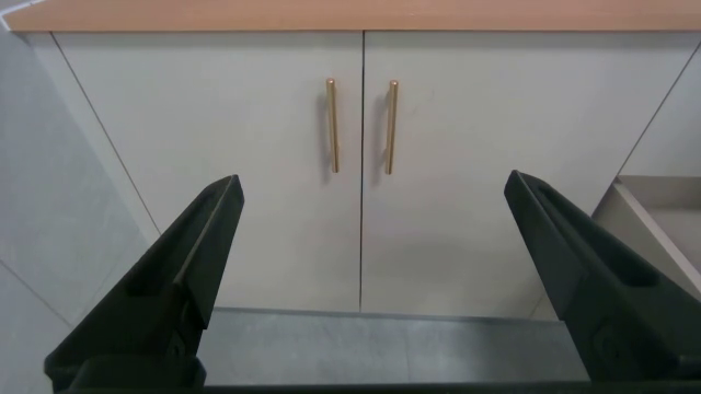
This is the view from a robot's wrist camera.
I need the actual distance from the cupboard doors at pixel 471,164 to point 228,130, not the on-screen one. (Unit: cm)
36.4 centimetres.
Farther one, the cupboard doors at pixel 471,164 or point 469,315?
Point 469,315.
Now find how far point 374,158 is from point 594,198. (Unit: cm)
36.3 centimetres.
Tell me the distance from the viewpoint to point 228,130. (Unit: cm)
51.2 centimetres.
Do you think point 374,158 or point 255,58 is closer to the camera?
Point 255,58.
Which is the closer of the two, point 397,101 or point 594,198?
Point 397,101.
